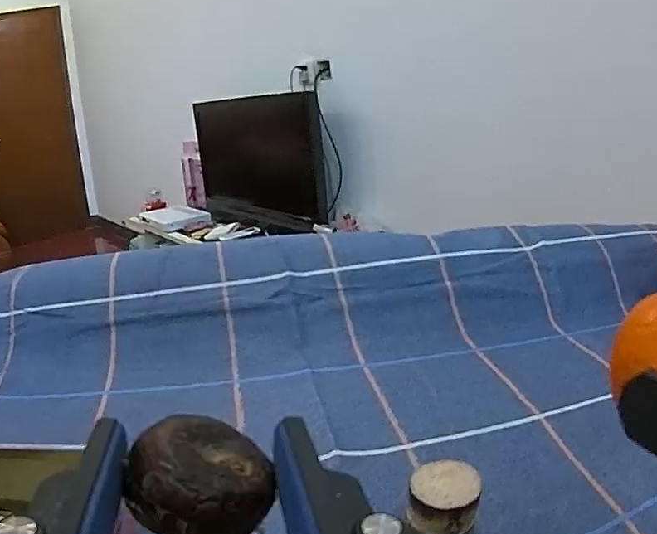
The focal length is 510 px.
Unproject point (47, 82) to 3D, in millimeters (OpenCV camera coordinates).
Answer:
(-2226, -1600, 3542)

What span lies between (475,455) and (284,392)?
4.99 inches

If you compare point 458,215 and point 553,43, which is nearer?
point 553,43

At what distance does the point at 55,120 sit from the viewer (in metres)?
3.66

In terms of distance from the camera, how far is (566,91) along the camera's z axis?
3.508ft

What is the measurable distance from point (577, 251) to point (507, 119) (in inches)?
35.37

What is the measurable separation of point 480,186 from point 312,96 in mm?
597

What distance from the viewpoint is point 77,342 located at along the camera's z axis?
0.35 m

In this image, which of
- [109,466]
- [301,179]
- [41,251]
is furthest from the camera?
[41,251]

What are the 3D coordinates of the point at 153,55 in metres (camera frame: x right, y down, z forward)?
(-0.928, -1.218, 2.575)

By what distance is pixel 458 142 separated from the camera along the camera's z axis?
1.35 m

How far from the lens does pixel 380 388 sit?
12.47 inches

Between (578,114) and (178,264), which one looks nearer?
(178,264)

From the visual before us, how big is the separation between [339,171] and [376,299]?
4.560 ft

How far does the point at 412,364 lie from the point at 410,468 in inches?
4.26

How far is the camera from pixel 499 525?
0.668 ft

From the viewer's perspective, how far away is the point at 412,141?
4.842 feet

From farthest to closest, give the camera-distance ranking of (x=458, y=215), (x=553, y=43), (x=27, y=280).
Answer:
(x=458, y=215), (x=553, y=43), (x=27, y=280)

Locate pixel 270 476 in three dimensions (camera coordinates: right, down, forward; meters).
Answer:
(-0.012, 0.048, 0.108)

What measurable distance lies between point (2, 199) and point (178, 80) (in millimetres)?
2150

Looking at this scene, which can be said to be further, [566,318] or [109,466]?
[566,318]

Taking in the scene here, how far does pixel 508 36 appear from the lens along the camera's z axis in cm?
113.7

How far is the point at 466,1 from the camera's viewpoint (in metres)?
1.19
